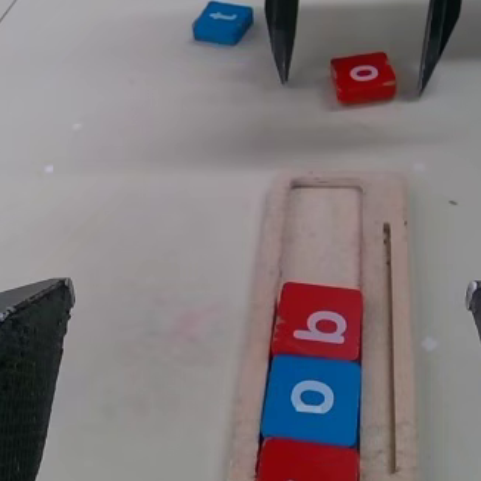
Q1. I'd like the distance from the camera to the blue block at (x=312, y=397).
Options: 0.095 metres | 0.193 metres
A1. 0.193 metres

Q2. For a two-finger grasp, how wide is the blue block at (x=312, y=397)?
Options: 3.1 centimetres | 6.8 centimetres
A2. 3.1 centimetres

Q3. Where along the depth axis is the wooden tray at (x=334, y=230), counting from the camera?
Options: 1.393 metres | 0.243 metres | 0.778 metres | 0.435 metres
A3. 0.243 metres

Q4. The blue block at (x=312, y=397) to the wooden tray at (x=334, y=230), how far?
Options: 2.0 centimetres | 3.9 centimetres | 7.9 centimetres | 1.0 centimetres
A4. 7.9 centimetres

